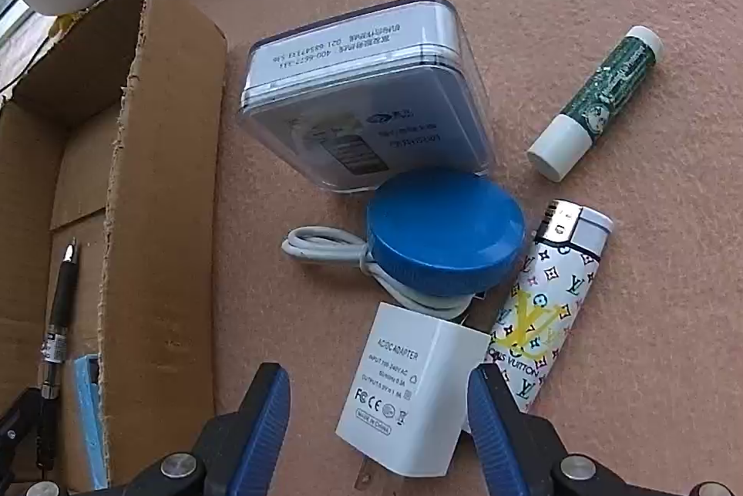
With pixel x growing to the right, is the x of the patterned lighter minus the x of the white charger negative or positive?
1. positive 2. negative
1

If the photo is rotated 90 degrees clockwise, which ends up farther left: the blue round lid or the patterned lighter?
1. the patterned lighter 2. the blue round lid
1

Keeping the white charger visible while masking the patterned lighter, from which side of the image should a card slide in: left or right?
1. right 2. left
1

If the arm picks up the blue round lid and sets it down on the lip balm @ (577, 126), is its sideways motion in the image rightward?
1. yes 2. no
1

